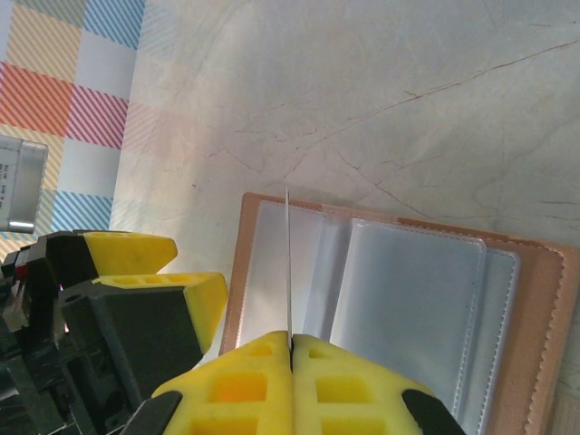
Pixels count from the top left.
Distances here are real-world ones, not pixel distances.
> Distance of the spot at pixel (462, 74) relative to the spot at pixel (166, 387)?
Estimated: 0.139 m.
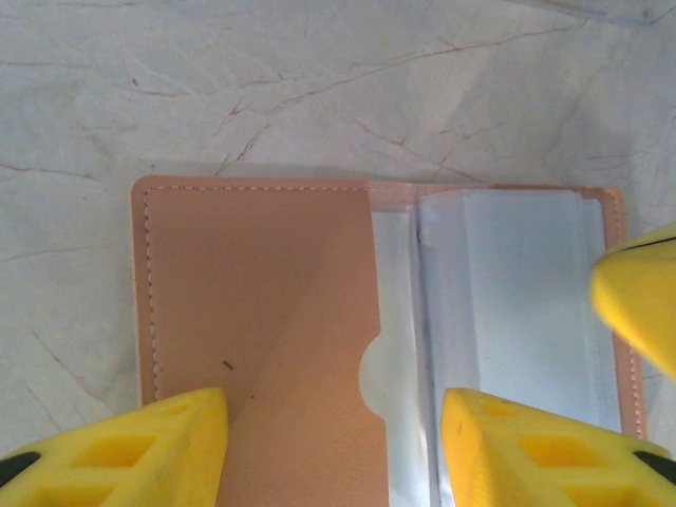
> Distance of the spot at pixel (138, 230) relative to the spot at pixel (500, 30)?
Estimated: 0.133 m.
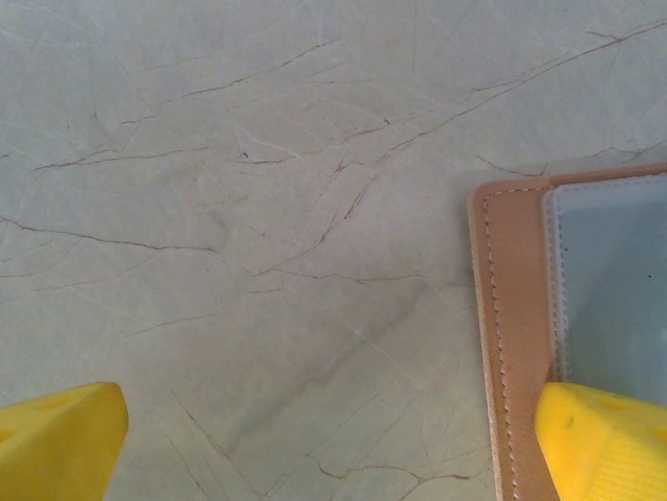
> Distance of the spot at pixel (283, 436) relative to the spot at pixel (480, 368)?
Estimated: 0.052 m.
